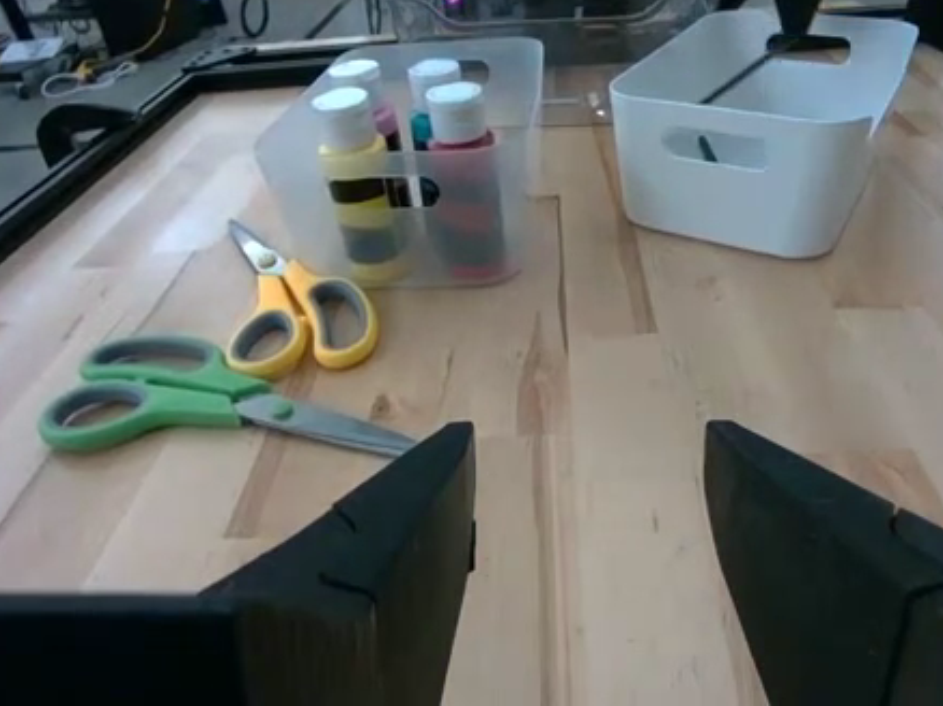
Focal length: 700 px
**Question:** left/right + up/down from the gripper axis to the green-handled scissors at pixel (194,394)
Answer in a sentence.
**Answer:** The sideways and vertical offset from the gripper's axis to the green-handled scissors at pixel (194,394) is 160 millimetres to the left and 80 millimetres down.

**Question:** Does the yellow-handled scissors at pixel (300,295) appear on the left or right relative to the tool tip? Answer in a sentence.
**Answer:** To center on the yellow-handled scissors at pixel (300,295), the arm must translate left.

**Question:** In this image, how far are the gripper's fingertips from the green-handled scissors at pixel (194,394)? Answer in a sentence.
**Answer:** From the end effector fingertips to the green-handled scissors at pixel (194,394) it is 257 millimetres.

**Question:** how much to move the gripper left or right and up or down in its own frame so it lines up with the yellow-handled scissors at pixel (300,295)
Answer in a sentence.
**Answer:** To center the yellow-handled scissors at pixel (300,295) on the tool axis, the gripper moves 133 millimetres to the left and 56 millimetres down.

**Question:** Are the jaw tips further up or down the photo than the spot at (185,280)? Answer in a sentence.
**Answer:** The jaw tips are further down in the photo.

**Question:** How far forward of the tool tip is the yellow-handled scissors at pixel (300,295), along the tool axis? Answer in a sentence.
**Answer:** Along the tool axis, the yellow-handled scissors at pixel (300,295) sits beyond the tool tip by 256 millimetres.

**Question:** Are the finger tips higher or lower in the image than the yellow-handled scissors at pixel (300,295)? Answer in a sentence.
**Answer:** In the image, the finger tips appear lower than the yellow-handled scissors at pixel (300,295).

